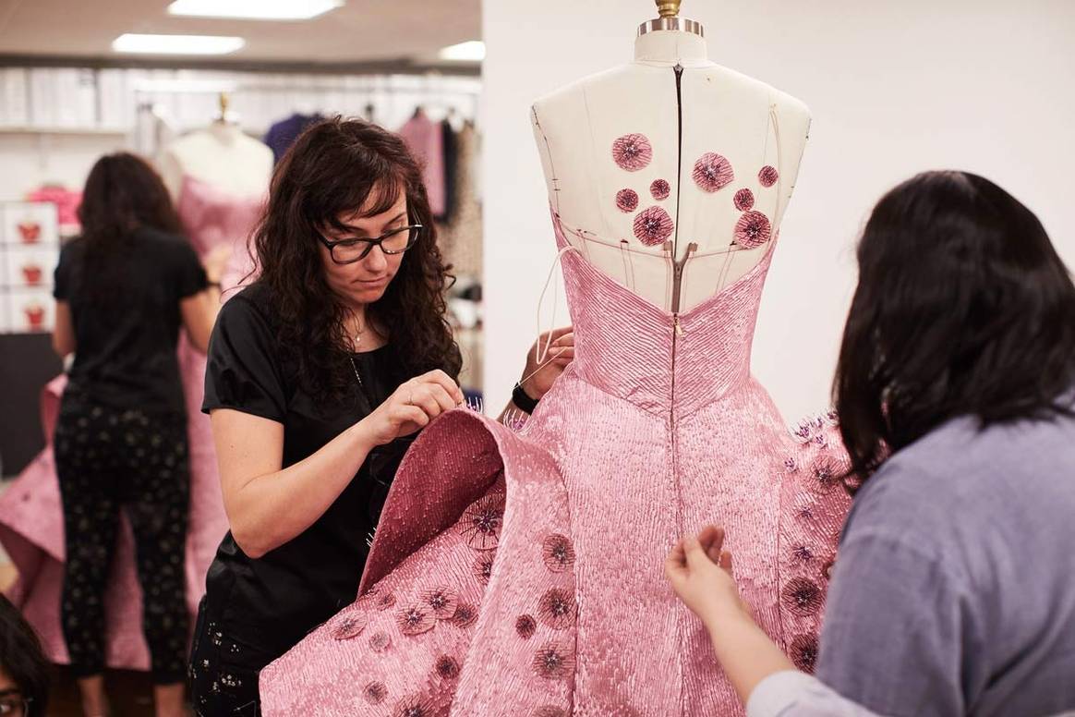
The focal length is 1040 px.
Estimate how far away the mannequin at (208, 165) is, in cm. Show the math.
Opposite edges: (156, 161), (273, 161)
True span ≈ 39.8 cm
Span in the image = 273 − 156 = 117 px
Depth = focal length × true span ÷ span in the image = 1040 × 39.8 ÷ 117 = 353.8 cm
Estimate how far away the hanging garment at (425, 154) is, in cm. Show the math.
Opposite edges: (408, 119), (445, 211)
True span ≈ 32.7 cm
Span in the image = √((445 − 408)² + (211 − 119)²) = 99 px
Depth = focal length × true span ÷ span in the image = 1040 × 32.7 ÷ 99 = 343.5 cm
